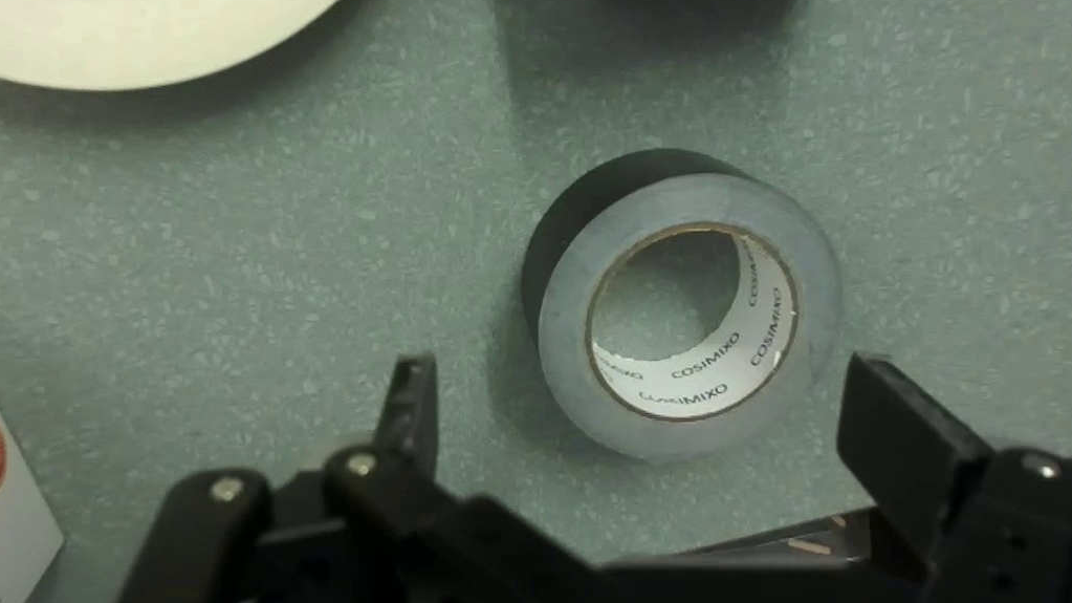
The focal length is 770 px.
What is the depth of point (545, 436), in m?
0.359
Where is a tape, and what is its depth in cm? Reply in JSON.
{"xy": [668, 408], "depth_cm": 30.7}
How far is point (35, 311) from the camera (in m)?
0.320
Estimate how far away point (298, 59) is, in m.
0.293
